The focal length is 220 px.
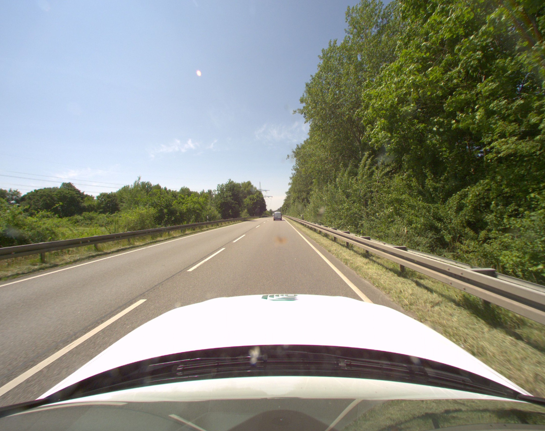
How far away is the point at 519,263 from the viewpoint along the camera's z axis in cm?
516

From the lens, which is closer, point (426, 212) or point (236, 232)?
point (426, 212)

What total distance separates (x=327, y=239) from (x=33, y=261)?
11.2m

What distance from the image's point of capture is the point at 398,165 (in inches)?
487

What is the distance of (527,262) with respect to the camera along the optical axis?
5.06 metres

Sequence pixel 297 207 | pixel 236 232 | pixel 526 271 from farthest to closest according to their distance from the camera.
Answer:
pixel 297 207 → pixel 236 232 → pixel 526 271

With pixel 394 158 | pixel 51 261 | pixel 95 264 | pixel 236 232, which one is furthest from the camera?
pixel 236 232

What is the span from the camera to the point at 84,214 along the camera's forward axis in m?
76.0

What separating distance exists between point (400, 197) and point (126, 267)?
11.7m

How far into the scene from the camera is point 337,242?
1006cm

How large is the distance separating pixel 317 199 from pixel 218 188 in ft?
87.2

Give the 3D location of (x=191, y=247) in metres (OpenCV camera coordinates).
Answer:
(-3.66, 1.44, 10.05)

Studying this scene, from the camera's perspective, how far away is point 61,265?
6.97 m

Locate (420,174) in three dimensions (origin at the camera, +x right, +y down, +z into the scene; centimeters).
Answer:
(657, -178, 957)

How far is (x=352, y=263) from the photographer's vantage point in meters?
6.22

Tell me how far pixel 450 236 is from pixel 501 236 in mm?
1895

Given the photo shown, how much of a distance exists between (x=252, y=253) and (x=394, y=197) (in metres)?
8.02

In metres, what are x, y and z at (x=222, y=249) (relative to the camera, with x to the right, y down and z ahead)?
(-2.09, 1.42, 9.45)

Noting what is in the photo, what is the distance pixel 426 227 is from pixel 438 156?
9.92 feet

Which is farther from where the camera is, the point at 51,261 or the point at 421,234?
the point at 421,234

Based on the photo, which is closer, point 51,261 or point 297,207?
point 51,261

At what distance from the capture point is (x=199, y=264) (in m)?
6.71

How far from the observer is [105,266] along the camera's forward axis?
22.2 feet
